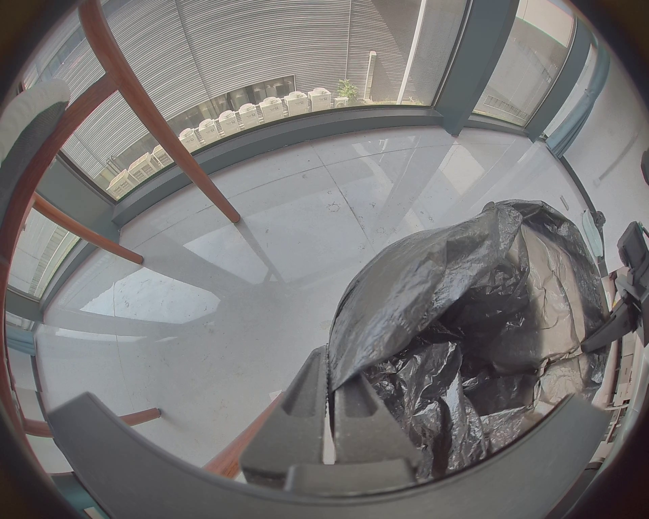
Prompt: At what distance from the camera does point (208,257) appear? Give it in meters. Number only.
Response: 0.389

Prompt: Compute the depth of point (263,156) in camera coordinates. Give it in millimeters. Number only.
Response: 509

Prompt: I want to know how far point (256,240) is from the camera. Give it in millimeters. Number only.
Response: 403

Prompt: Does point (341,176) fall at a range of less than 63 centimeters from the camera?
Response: Yep.

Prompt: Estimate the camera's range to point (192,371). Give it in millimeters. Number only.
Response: 295

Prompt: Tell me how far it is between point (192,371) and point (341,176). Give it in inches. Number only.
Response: 24.5

